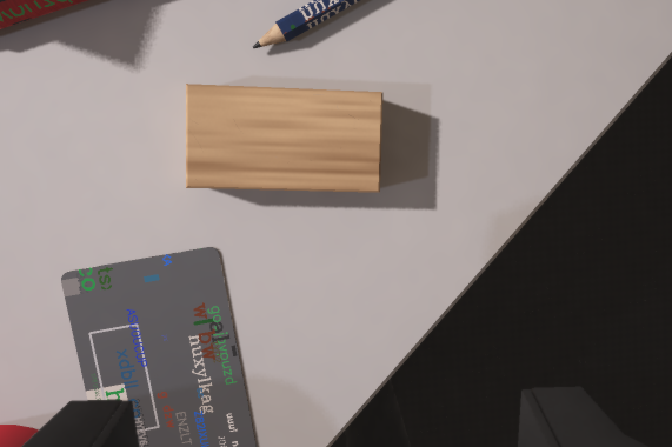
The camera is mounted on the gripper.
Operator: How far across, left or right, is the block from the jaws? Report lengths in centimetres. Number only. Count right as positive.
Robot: -1.9
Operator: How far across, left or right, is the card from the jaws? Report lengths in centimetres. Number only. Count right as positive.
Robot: -6.3
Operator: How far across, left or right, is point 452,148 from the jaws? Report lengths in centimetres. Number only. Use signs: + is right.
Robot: +3.9
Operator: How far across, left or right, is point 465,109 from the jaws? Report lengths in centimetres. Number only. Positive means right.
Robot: +4.4
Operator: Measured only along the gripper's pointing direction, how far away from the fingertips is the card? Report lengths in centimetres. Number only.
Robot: 8.6
